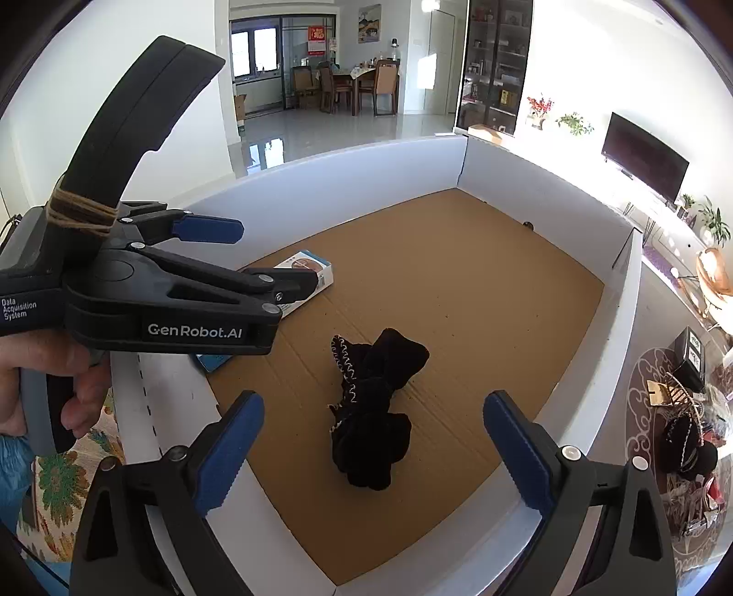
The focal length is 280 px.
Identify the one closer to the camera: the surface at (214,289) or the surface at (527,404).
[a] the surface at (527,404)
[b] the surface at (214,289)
[b]
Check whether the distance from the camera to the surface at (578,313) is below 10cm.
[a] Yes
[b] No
[b]
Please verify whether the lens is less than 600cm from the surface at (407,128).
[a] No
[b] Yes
[b]
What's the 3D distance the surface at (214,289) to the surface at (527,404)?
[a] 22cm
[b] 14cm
[a]
